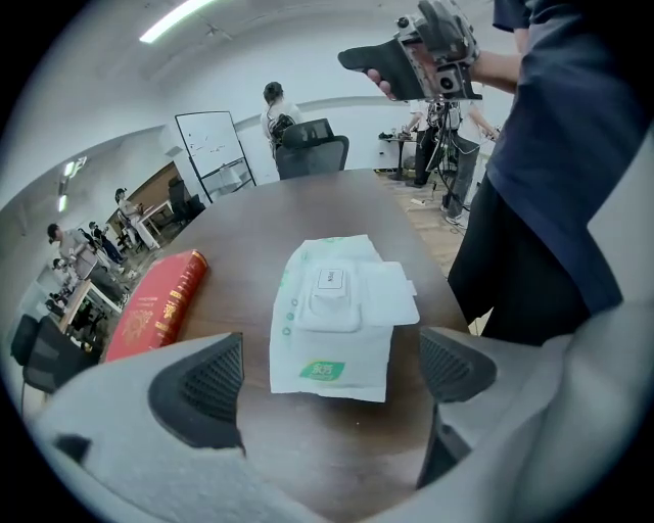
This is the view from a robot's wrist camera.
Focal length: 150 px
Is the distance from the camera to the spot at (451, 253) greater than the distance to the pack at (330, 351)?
yes

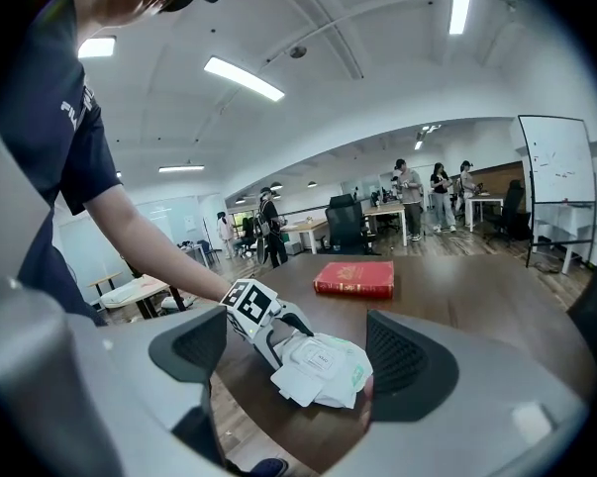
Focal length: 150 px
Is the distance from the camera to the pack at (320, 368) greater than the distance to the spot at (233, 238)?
no

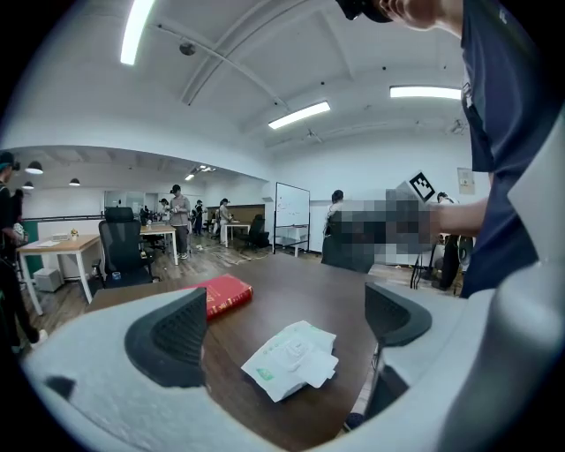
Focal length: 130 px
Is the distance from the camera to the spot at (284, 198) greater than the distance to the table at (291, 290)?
yes

